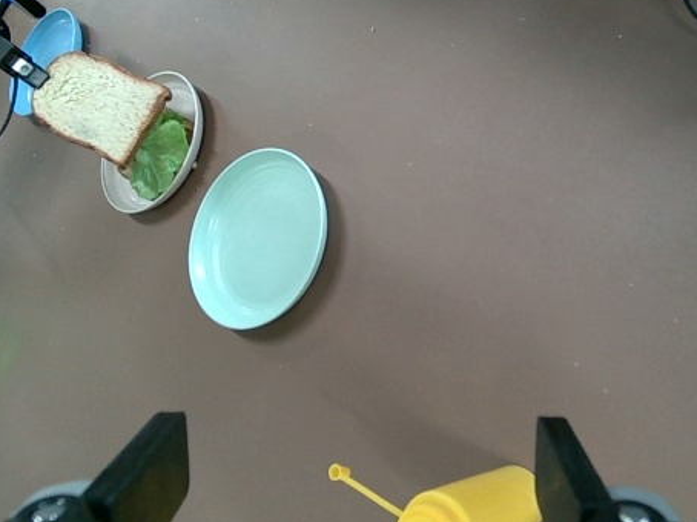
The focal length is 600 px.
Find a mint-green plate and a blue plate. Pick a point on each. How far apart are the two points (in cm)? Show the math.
Mint-green plate: at (260, 224), depth ≈ 66.6 cm
Blue plate: at (56, 34), depth ≈ 104.0 cm
Offset in the image plane ≈ 56.2 cm
Depth offset = 104.0 − 66.6 = 37.4 cm
Total distance = √(offset in the image plane² + depth offset²) = √(56.2² + 37.4²) = 67.5 cm
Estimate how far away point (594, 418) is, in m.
0.441
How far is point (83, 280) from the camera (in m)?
0.837
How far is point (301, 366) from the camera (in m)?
0.595
